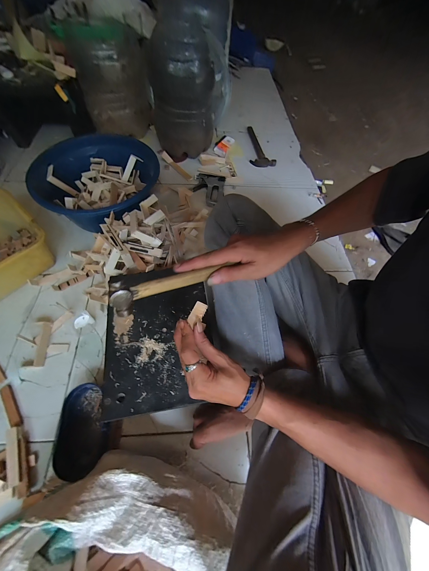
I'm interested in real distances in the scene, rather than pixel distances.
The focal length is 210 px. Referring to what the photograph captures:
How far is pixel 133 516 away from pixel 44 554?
0.14m

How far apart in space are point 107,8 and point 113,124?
394 mm

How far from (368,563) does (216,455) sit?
0.28 metres

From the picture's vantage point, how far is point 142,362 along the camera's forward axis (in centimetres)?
38.8

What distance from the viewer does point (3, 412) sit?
450 mm

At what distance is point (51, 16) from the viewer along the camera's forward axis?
0.77m

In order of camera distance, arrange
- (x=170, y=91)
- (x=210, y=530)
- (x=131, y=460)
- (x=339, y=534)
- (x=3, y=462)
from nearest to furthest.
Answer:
1. (x=339, y=534)
2. (x=210, y=530)
3. (x=131, y=460)
4. (x=3, y=462)
5. (x=170, y=91)

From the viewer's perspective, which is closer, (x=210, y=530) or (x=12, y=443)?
(x=210, y=530)

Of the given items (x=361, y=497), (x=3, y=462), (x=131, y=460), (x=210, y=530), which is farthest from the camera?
(x=3, y=462)

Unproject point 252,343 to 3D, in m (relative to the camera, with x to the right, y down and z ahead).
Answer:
(0.077, 0.118, 0.427)

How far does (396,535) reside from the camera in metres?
0.25

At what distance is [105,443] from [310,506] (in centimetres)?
39.1

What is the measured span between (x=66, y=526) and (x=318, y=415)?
366mm

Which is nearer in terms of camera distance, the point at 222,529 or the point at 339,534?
the point at 339,534

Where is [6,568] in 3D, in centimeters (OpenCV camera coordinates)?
(-26.4, 36.1, 26.9)

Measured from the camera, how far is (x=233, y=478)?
425 mm

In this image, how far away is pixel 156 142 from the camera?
0.90 meters

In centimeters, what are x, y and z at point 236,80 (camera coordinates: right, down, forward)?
(12.8, -117.3, 120.5)

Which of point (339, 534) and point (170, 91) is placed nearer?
point (339, 534)

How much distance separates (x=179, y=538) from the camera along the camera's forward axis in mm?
292

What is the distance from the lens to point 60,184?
2.098ft

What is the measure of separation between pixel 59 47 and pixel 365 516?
133.8cm

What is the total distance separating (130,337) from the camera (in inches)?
15.98
